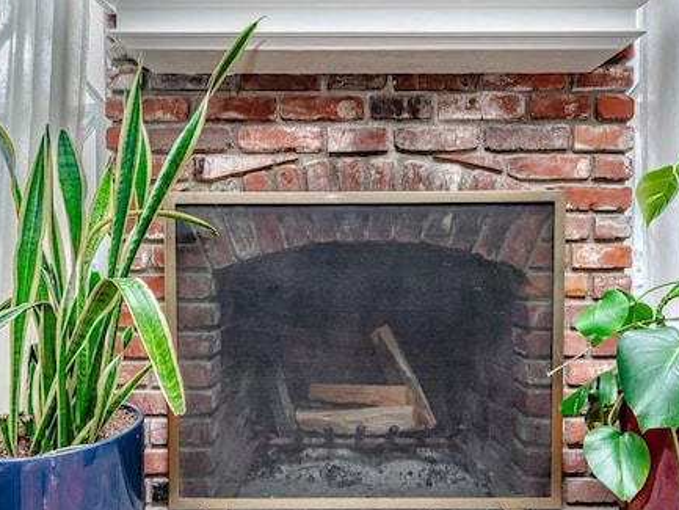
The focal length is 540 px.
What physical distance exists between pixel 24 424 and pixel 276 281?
0.52 meters

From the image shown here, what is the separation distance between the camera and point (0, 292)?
3.55 ft

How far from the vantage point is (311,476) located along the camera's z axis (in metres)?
1.14

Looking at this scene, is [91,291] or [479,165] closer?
[91,291]

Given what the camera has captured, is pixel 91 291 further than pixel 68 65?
No

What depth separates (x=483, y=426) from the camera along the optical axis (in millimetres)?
1134

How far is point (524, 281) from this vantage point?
3.72 ft

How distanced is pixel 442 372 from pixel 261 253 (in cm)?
46

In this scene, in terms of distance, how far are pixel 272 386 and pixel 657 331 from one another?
2.41 ft

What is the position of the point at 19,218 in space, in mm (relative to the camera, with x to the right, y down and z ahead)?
(-511, -57, 855)

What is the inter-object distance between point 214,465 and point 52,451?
395 mm

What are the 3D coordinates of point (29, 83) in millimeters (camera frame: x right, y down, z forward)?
(-628, -345, 1092)

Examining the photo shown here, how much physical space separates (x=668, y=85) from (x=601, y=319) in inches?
24.4

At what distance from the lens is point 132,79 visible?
114 centimetres

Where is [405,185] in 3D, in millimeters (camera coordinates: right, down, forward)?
(139, -145, 1142)

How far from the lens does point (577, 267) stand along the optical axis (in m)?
1.14

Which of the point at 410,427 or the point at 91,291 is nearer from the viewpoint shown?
the point at 91,291

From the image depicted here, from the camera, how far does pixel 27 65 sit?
1.09 m

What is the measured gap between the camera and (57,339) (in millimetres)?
812

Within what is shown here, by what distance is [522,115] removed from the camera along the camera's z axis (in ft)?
3.76

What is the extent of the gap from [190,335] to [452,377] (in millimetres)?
561
